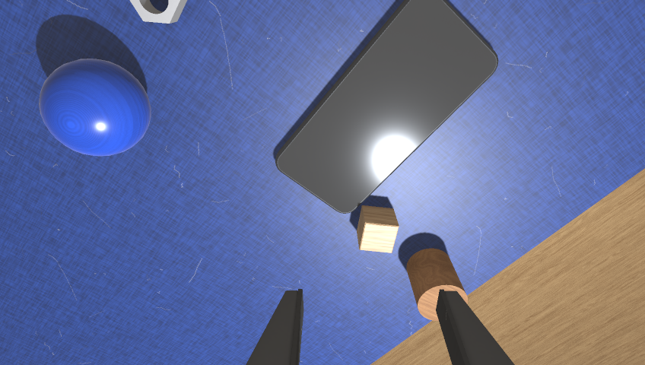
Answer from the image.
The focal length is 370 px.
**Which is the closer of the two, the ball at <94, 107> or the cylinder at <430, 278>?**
The ball is closer.

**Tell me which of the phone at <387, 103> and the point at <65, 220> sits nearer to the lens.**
The phone at <387, 103> is nearer the lens.

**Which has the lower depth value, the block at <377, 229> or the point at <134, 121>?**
The point at <134, 121> is closer to the camera.

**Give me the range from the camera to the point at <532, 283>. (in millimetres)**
1428mm from the camera.

